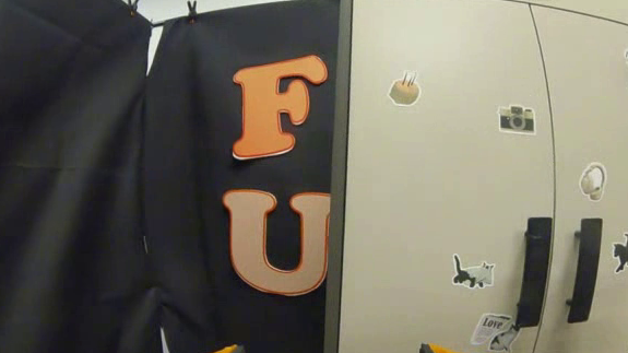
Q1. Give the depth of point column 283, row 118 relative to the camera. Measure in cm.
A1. approximately 93.7 centimeters

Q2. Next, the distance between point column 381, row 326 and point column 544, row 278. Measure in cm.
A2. approximately 20.0 centimeters

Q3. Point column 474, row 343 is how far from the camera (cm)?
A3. approximately 34.8 centimeters

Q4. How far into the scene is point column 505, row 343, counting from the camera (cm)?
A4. approximately 33.9 centimeters

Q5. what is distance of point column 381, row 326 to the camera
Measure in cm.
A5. approximately 37.6 centimeters

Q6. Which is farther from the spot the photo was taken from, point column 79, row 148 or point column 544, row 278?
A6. point column 79, row 148

